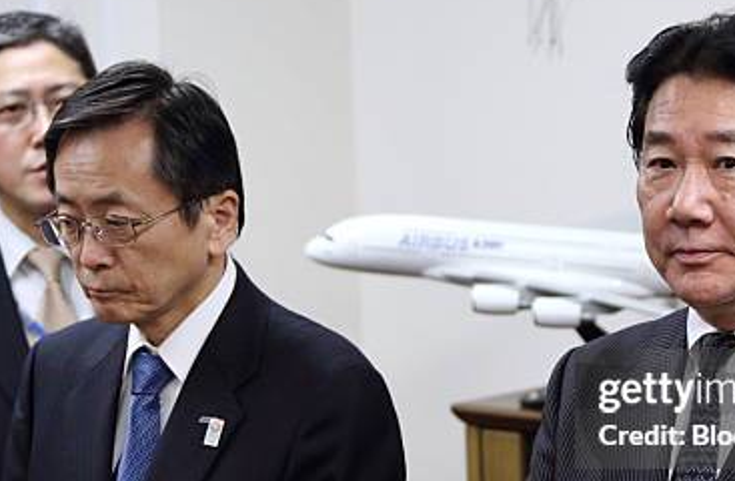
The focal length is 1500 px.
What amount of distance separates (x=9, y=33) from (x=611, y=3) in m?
1.52

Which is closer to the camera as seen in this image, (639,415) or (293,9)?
(639,415)

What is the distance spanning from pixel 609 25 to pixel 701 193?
1.93m

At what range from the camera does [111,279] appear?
1852 millimetres

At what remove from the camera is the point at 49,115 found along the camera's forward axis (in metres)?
2.42

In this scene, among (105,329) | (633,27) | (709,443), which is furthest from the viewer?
(633,27)

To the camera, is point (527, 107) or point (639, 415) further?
point (527, 107)

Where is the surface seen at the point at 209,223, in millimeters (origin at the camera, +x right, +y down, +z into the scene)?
(-199, -21, 1906)

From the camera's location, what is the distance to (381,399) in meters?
1.86

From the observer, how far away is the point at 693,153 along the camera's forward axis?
62.6 inches

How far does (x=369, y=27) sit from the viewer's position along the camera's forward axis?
13.1ft

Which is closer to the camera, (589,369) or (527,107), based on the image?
(589,369)

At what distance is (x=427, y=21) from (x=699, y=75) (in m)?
2.26

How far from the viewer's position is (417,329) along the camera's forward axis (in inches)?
155

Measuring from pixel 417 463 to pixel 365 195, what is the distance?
28.7 inches

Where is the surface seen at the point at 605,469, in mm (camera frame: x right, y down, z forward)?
(267, 257, 1663)

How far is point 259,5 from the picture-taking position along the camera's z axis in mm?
3875

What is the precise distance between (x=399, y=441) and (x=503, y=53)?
1.95m

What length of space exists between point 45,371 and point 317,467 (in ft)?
1.50

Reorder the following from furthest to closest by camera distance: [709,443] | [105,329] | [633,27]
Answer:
[633,27] → [105,329] → [709,443]

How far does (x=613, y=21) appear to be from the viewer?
3.43m

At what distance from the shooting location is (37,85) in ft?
7.94

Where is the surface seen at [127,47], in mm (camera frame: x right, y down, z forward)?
(-571, -460, 3632)
